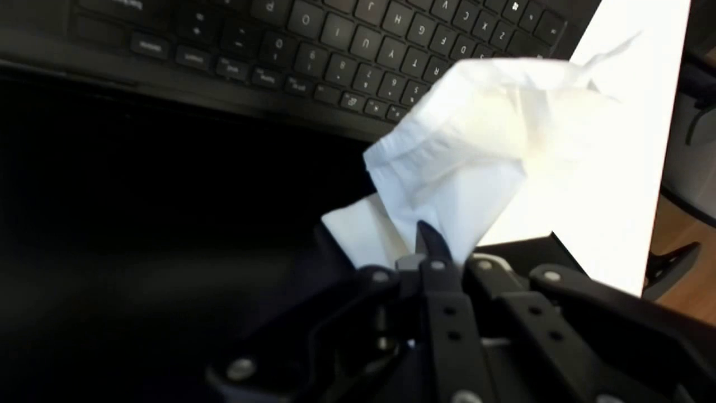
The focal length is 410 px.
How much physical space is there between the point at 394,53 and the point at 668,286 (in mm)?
1214

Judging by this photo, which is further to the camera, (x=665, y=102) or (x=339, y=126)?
(x=665, y=102)

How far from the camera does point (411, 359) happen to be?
3.55 inches

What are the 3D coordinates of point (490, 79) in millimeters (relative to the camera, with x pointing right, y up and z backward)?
(48, 46, -152)

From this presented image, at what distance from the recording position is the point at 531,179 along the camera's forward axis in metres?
0.158

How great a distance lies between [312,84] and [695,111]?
3.006 ft

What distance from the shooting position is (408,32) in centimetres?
23.7

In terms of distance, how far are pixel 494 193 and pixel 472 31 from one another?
155mm

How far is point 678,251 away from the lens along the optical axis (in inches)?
43.57

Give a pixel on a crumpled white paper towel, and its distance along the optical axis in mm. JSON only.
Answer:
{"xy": [447, 184], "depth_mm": 156}

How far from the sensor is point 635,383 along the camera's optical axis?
7.4 cm

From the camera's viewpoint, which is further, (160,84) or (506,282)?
(160,84)

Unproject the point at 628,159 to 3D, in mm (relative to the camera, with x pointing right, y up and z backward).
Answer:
(314, 50, -482)

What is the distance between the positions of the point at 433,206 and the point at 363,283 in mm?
57

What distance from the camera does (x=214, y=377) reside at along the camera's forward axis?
3.19 inches

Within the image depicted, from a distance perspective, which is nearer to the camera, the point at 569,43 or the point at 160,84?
the point at 160,84

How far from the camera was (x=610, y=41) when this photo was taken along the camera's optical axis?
35.4 cm

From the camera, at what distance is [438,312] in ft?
0.317
